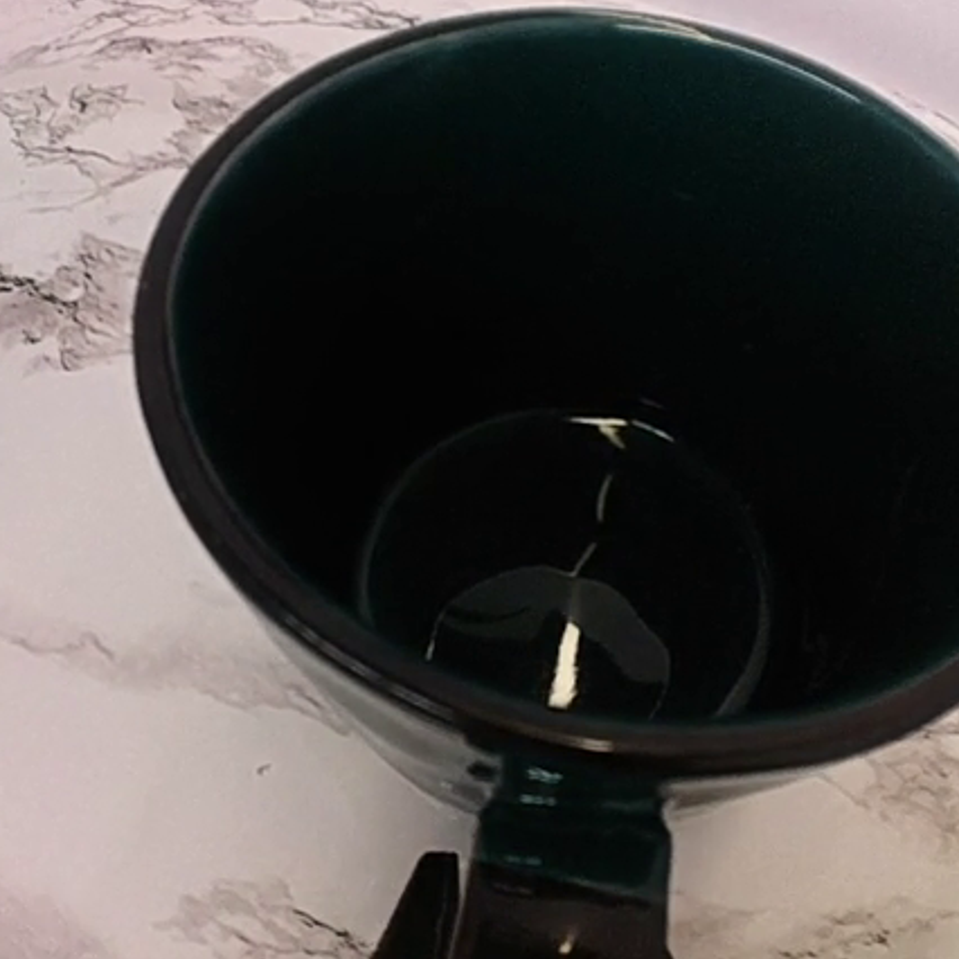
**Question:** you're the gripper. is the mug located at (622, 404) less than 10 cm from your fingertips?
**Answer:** yes

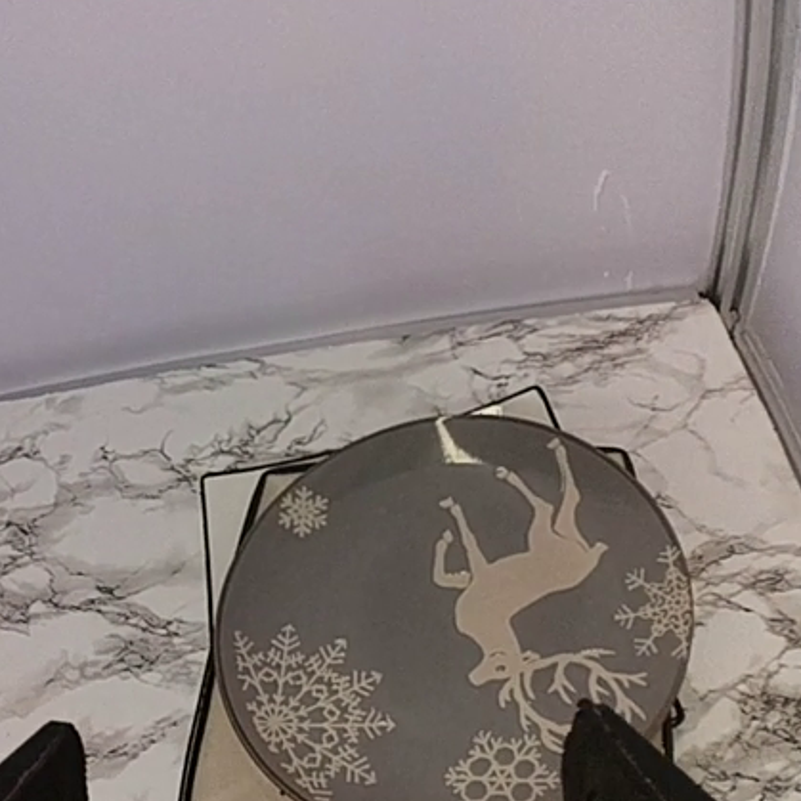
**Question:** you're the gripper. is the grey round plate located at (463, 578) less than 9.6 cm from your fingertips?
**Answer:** no

